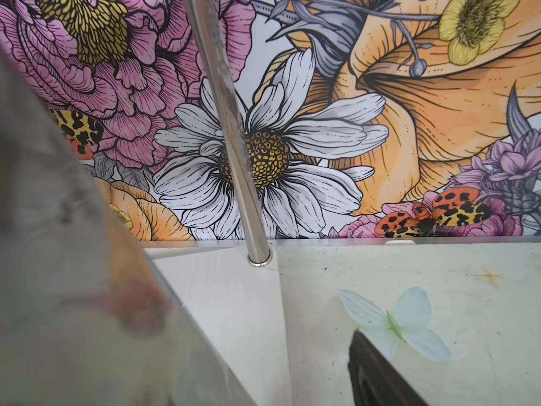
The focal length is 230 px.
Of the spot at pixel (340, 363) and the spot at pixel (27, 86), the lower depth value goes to the spot at pixel (340, 363).
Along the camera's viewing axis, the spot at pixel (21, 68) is 280 mm out.
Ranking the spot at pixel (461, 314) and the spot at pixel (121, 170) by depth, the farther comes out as the spot at pixel (121, 170).
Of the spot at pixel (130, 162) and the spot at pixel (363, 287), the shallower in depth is the spot at pixel (363, 287).
